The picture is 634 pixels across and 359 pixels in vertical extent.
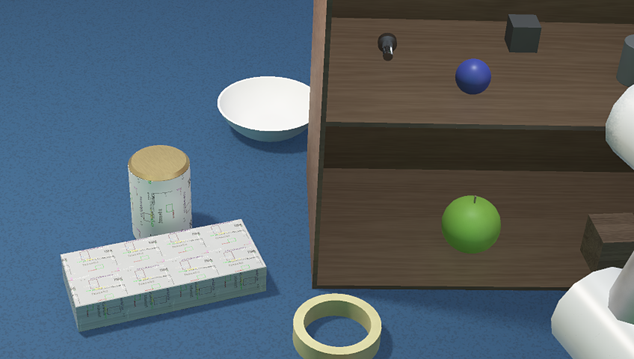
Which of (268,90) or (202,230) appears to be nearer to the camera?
(202,230)

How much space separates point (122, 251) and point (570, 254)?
21.81 inches

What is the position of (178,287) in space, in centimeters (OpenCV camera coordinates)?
(-15.8, 12.3, 121.3)

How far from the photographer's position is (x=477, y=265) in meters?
1.31

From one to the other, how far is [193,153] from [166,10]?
45.0 cm

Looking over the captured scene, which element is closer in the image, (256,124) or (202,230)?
(202,230)

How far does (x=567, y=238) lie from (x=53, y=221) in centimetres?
65.7

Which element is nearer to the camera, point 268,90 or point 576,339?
point 576,339

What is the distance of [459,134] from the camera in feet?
4.75

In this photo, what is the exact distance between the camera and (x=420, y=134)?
1.44 meters

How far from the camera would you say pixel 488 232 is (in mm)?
1294

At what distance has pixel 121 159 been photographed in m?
1.48

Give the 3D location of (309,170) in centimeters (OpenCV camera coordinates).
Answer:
(-0.9, -1.2, 136.6)

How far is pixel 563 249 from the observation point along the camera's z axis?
4.418ft

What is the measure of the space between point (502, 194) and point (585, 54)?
24.0 centimetres

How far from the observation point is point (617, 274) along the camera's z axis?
1031mm

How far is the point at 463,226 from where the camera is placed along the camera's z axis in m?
1.29
